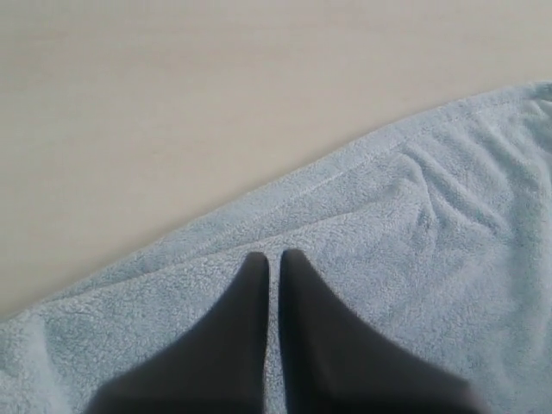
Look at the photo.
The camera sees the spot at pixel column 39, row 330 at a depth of twenty-five centimetres.
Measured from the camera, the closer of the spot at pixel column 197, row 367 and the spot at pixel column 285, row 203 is the spot at pixel column 197, row 367.
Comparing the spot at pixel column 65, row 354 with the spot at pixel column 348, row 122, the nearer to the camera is the spot at pixel column 65, row 354.
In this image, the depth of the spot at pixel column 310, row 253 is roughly thirty-three centimetres.
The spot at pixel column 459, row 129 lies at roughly forty-five centimetres from the camera.
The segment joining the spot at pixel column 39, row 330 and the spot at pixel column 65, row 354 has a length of two centimetres.
